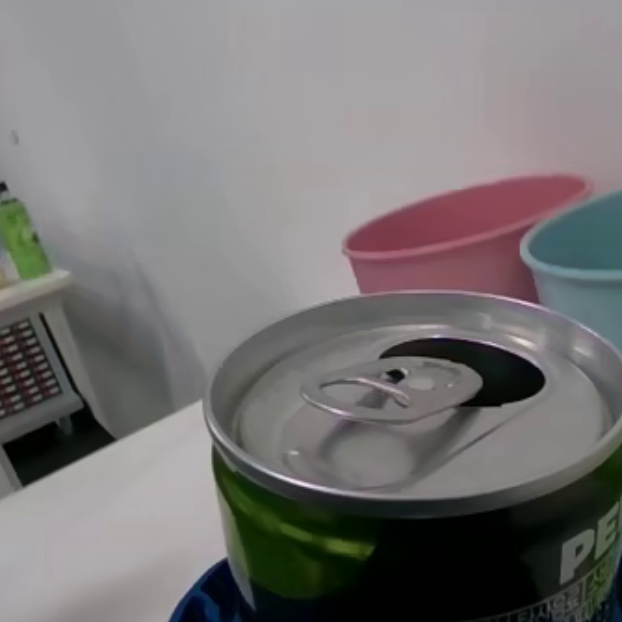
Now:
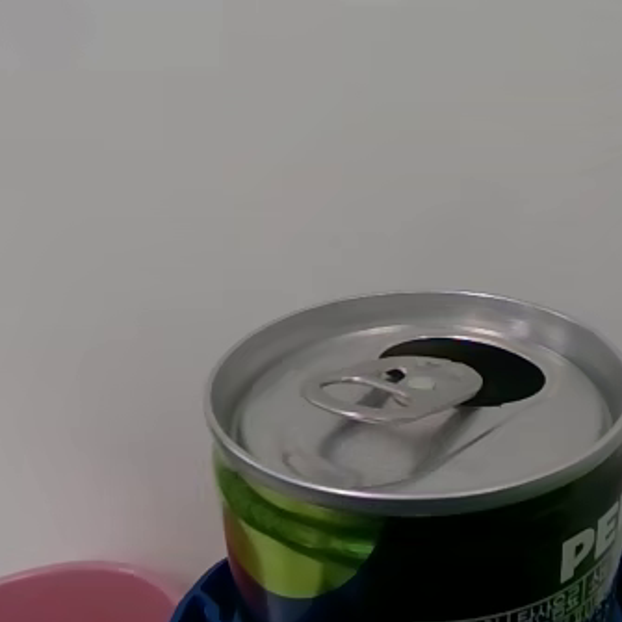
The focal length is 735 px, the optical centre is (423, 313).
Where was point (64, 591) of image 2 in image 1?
[502, 194]
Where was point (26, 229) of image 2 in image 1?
out of view
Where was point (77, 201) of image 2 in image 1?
out of view
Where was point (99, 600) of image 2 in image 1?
[522, 198]
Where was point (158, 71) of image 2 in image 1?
out of view
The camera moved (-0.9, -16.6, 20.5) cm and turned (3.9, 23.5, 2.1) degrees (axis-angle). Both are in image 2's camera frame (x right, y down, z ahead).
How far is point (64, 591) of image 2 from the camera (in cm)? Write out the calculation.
Same point in image 1: (502, 194)
Lens distortion: small
Corrected for the turn = (502, 194) rotated by (-3.9, -23.5, -2.1) degrees = (190, 244)
Shift in y = 244 - 591 = -347 px
Pixels from centre = 244 - 313 = -69 px
Depth = (focal length * move down - pixels from centre * move ahead) / shift = (735 * (-16.6) - (-69) * 20.5) / (-347) = (-12201 - (-1414.5)) / (-347) = -10786.5 / (-347) = 31.1 cm
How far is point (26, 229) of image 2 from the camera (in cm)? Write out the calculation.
Same point in image 1: out of view, so can't triangulate
Depth by eye: about 27.4 cm
